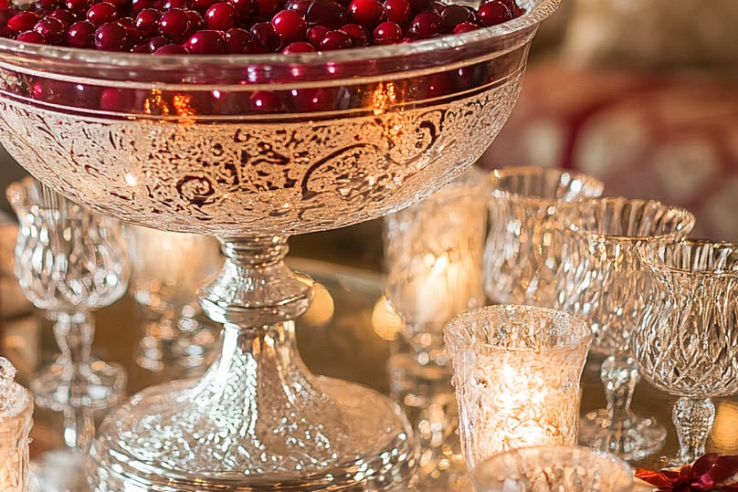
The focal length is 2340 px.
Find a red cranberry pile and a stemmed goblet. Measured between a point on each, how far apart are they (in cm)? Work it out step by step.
Red cranberry pile: at (243, 8), depth ≈ 100.9 cm
Stemmed goblet: at (71, 298), depth ≈ 113.8 cm
Offset in the image plane ≈ 15.9 cm
Depth offset = 113.8 - 100.9 = 12.9 cm
Distance = √(offset in the image plane² + depth offset²) = √(15.9² + 12.9²) = 20.5 cm
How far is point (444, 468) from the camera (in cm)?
106.2
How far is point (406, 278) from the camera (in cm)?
115.5
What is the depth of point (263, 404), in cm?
105.7
